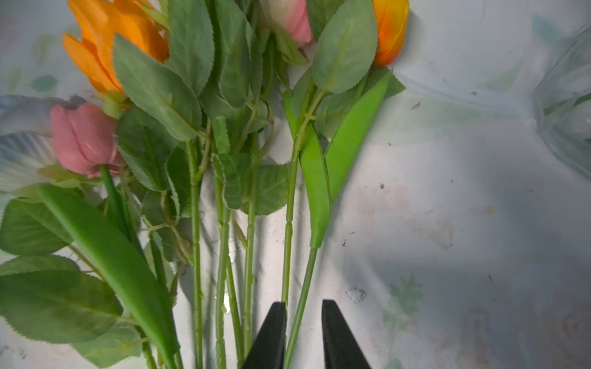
**Please state the horizontal and vertical adjustment that aligns the gripper's axis with the pink tulip near (85, 142). In millimetres, please. Just the number. Use signs: + is left and down.**
131, -56

**Left or right: where is the tallest yellow tulip near (105, 18) relative to the jaws?**
left

**In gripper-forward terms, how far away is the tallest yellow tulip near (105, 18) from the tips in millimetres? Just the number.**
94

**Forward gap along the gripper's pointing direction between gripper tips and the pink tulip near (85, 142) in millimetres? Just the number.**
62

